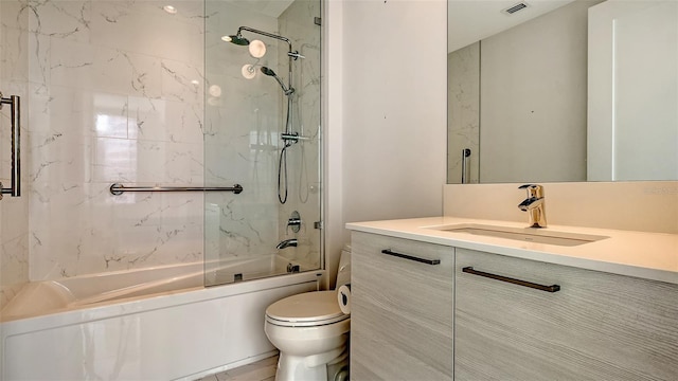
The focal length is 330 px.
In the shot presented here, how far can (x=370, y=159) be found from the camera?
2.08 m

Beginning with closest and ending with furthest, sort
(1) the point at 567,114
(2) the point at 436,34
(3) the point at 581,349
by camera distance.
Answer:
(3) the point at 581,349 < (1) the point at 567,114 < (2) the point at 436,34

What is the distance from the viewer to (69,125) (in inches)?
85.1

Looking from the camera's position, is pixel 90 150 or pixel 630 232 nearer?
pixel 630 232

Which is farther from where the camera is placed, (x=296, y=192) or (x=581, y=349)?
(x=296, y=192)

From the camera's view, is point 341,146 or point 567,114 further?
point 341,146

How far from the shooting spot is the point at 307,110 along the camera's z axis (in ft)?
7.68

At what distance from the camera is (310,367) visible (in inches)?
60.9

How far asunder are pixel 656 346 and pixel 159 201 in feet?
8.70

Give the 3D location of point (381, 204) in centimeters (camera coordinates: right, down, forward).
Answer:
(26, 9, 198)

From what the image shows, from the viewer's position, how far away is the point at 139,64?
2375 mm

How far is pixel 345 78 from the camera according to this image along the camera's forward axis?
2324 millimetres

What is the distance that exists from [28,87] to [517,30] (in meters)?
2.73

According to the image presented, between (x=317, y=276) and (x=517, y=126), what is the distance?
1.46 m

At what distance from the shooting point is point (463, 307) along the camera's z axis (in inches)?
33.4

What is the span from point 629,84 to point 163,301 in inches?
82.4

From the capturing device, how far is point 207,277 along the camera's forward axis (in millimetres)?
1913

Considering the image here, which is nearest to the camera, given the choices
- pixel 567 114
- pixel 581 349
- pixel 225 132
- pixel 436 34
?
pixel 581 349

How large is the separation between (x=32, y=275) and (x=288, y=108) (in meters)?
1.91

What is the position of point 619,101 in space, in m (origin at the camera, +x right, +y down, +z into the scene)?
(0.90, -0.29, 1.07)

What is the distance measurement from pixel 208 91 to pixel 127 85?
25.5 inches

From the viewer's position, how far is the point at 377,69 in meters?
2.02

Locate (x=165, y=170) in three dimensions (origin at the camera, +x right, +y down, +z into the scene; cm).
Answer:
(-128, -15, 246)
